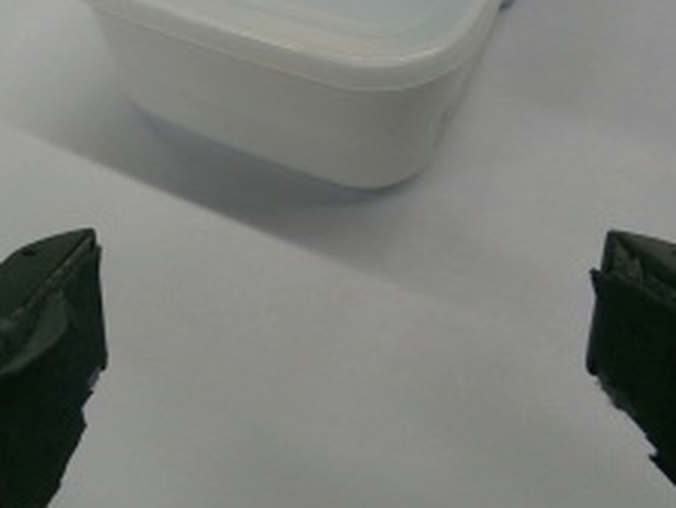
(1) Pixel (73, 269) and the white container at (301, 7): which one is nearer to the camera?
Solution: pixel (73, 269)
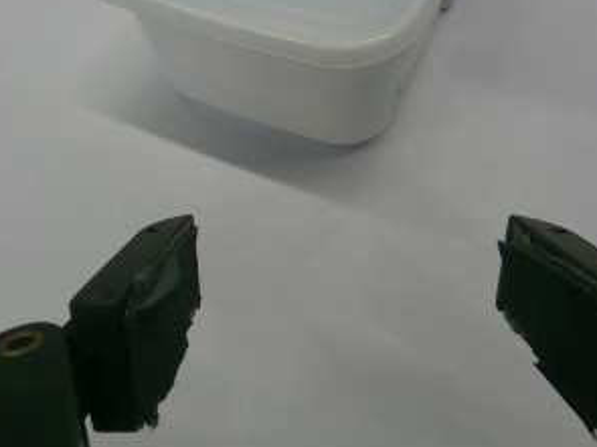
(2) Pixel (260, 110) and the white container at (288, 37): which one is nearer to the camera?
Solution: the white container at (288, 37)
